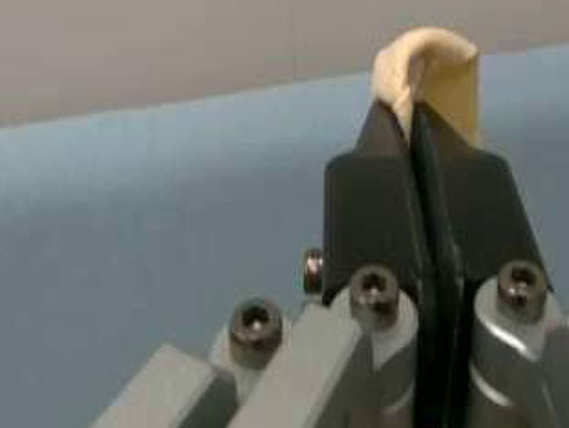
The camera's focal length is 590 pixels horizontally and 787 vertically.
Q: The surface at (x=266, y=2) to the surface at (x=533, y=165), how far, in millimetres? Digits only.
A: 318
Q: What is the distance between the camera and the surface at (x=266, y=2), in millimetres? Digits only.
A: 646
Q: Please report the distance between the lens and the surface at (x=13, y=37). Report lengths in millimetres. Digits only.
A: 611
